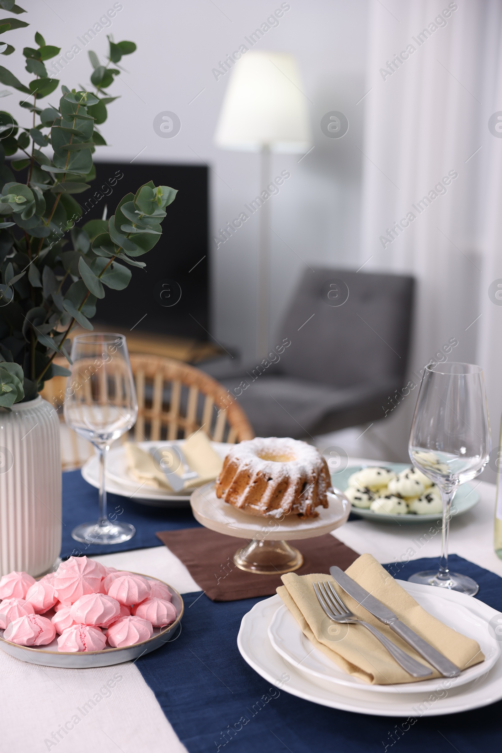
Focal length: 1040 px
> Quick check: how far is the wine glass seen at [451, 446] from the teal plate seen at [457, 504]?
0.8 ft.
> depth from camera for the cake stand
3.9 ft.
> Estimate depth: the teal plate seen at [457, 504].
4.6 ft.
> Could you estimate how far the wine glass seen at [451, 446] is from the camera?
3.9 ft.
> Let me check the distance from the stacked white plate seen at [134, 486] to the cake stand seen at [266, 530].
1.0 ft.
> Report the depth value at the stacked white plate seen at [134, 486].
4.7 ft.
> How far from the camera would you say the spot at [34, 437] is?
3.9 ft.
